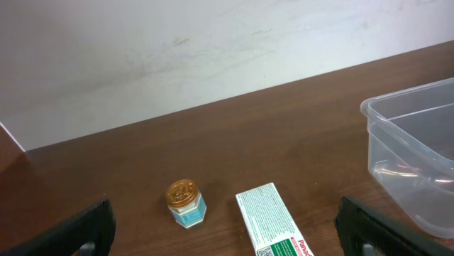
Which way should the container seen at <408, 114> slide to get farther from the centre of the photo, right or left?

right

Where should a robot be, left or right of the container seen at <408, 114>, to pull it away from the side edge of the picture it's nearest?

left

